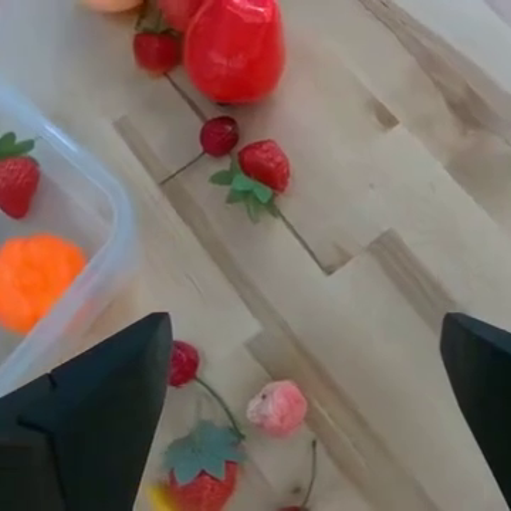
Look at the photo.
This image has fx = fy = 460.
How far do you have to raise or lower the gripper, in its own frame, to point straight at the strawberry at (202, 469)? 10.7 cm down.
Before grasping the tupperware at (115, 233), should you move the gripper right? No.
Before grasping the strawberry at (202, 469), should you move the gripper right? No.
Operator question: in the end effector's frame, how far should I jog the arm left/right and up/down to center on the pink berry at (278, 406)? 0.9 cm to the left and 8.7 cm down.
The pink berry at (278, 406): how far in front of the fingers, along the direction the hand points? 8.1 cm.
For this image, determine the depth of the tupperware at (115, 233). 19.2 cm.
